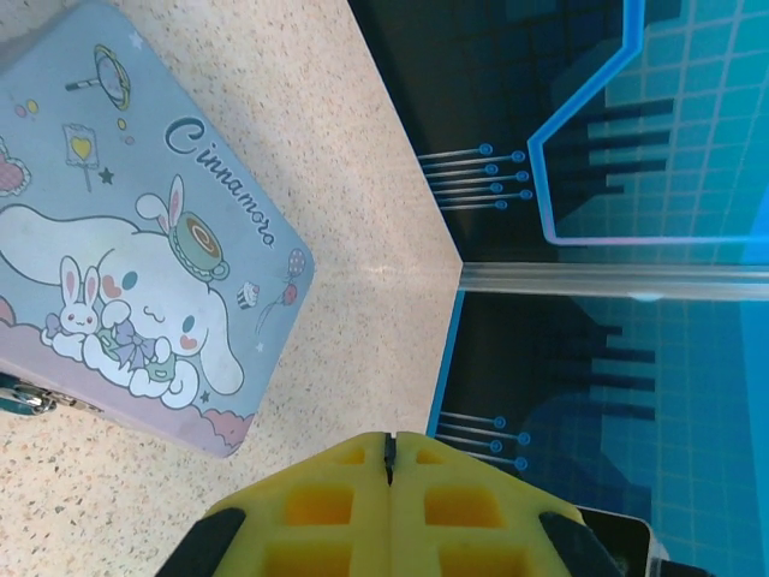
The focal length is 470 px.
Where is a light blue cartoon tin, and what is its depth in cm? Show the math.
Location: (156, 277)
Opposite edges: (156, 57), (156, 432)
Span in pixels = 432 - 57 = 375 px
Actual span: about 15.6 cm
Depth = focal length * actual span / span in pixels = 470 * 15.6 / 375 = 19.6 cm
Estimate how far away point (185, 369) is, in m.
0.21
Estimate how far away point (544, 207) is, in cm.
68.2
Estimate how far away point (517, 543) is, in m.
0.06
